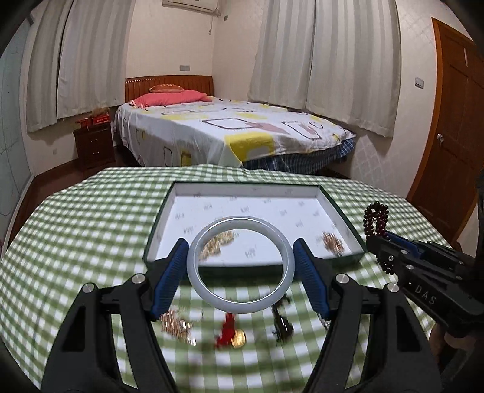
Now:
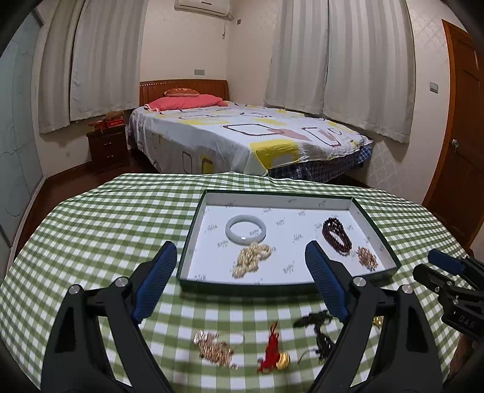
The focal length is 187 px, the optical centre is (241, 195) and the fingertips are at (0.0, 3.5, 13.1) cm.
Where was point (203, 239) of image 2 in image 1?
[170, 226]
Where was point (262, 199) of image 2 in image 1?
[228, 188]
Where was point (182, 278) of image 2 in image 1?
[149, 261]
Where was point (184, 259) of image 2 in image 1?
[151, 243]
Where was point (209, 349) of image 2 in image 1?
[170, 323]
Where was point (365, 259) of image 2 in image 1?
[330, 244]
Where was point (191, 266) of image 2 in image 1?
[159, 250]
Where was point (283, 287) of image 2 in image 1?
[242, 269]
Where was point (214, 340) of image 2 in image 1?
[175, 315]
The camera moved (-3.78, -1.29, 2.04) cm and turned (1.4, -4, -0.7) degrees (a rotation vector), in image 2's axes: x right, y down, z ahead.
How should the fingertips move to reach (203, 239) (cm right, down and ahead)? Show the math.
Same point in image 1: (170, 226)
Lens distortion: too large to triangulate
Estimated depth ≈ 29.4 cm
Right of the camera ≈ -6.3 cm
Down from the camera ≈ 7.2 cm
From the fingertips = (right, down, depth) - fingertips = (-6.3, 7.2, 29.4) - (0.0, 3.5, 13.1) = (-6.3, 3.7, 16.3) cm
Is that point where the fingertips would close? no
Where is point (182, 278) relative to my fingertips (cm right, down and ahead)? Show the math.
Same point in image 1: (149, 261)
Lens distortion: too large to triangulate
Estimated depth ≈ 18.9 cm
Right of the camera ≈ -6.7 cm
Down from the camera ≈ 9.5 cm
From the fingertips = (right, down, depth) - fingertips = (-6.7, 9.5, 18.9) - (0.0, 3.5, 13.1) = (-6.7, 6.0, 5.8) cm
Is that point where the fingertips would close? no
